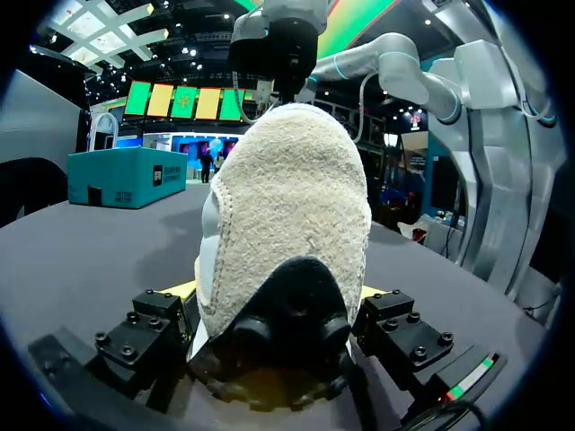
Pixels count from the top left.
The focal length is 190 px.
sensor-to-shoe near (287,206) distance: 0.06 meters
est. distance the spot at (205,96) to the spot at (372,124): 4.57 meters
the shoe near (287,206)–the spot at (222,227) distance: 0.02 meters
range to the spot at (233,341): 0.05 meters
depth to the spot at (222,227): 0.06 meters
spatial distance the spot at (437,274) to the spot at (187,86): 6.27 meters
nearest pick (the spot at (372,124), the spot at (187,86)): the spot at (372,124)
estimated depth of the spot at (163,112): 4.14 meters
